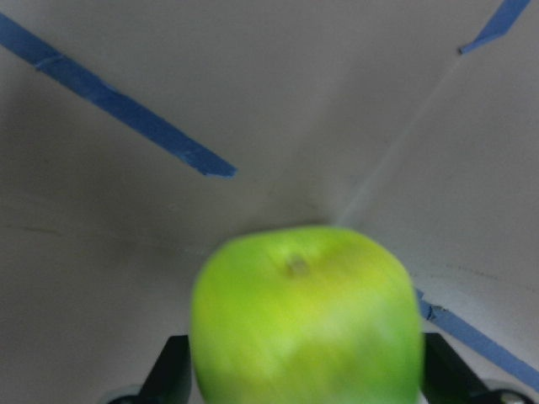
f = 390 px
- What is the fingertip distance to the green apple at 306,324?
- Close to 2.2 cm.
